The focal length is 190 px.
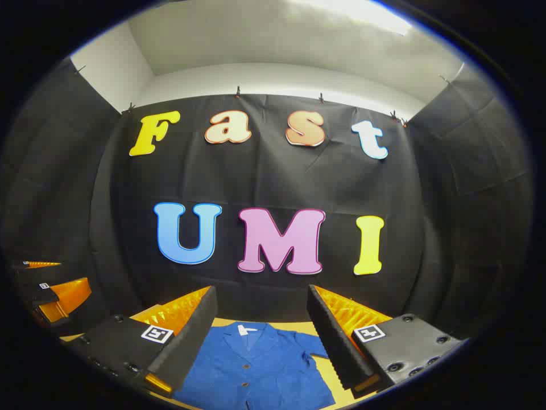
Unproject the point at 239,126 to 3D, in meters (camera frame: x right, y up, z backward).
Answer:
(-0.166, 0.461, -0.852)

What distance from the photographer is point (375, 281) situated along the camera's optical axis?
29.04 inches

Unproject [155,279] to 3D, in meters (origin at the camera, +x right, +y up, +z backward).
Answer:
(-0.591, -0.428, -0.709)

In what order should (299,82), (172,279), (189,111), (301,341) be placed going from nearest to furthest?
(301,341)
(172,279)
(189,111)
(299,82)

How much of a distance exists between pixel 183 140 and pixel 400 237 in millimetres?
1278

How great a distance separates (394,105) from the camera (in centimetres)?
109.0

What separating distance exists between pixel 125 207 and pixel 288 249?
83.7 centimetres

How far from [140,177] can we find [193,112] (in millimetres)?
517

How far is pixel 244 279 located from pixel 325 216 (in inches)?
18.67

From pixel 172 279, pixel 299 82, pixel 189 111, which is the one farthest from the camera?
pixel 299 82

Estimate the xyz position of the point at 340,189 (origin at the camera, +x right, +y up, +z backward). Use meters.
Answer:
(0.318, 0.084, -0.806)

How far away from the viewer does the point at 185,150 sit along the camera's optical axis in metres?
0.803

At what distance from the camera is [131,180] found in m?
0.733

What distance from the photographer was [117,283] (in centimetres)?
60.4

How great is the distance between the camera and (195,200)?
30.08 inches

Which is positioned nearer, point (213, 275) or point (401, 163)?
point (213, 275)

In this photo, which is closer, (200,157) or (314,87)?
(200,157)

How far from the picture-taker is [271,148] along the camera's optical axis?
2.689 feet

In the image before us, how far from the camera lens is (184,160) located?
0.792 m

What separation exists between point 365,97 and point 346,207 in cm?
111.2

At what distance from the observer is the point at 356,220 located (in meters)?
0.779

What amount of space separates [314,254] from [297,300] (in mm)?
263

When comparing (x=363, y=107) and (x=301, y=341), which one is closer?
(x=301, y=341)
